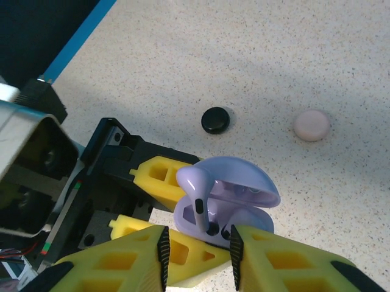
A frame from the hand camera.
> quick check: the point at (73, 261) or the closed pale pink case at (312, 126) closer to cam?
point at (73, 261)
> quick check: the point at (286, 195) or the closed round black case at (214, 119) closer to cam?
point at (286, 195)
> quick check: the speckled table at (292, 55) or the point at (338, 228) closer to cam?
point at (338, 228)
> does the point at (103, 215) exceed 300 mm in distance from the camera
No
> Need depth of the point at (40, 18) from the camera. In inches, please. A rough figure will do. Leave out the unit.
23
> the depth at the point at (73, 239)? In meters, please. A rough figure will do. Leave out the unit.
0.13
